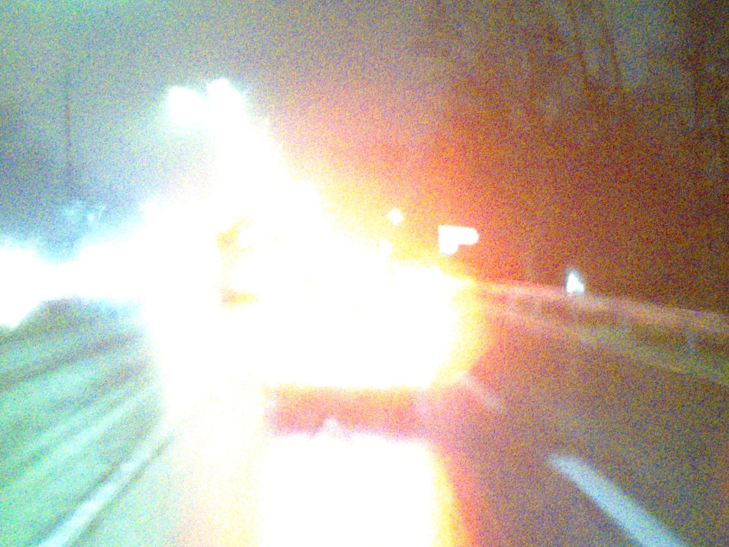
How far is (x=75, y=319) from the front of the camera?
23717 millimetres

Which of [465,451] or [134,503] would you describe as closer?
[134,503]

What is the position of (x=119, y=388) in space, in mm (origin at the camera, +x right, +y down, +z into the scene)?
(-2884, 1290, 12058)

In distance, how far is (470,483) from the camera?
7.25m

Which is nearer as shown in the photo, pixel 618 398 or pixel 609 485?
pixel 609 485

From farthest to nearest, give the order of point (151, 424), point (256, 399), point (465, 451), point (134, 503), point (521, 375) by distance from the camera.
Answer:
point (521, 375), point (256, 399), point (151, 424), point (465, 451), point (134, 503)

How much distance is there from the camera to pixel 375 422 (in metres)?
9.77

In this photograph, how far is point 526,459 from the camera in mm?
8178

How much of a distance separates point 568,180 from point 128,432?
2665 centimetres

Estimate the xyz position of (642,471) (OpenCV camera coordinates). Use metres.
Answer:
(2.12, 1.43, 7.83)

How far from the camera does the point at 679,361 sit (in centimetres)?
1565

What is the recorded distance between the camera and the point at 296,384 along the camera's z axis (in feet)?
31.8

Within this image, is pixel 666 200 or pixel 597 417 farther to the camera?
pixel 666 200

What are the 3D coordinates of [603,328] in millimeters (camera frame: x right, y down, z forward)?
(5209, 1141, 22403)

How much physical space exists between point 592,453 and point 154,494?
3.54 m

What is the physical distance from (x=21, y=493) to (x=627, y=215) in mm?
29121

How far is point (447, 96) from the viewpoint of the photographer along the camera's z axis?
36.4 metres

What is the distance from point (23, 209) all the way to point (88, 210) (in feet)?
5.38

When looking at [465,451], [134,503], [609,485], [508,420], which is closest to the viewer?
[134,503]

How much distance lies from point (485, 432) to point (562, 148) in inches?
989

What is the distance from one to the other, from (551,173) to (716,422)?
24.6 m

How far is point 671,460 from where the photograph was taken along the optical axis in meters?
8.19

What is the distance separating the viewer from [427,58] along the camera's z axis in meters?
36.1
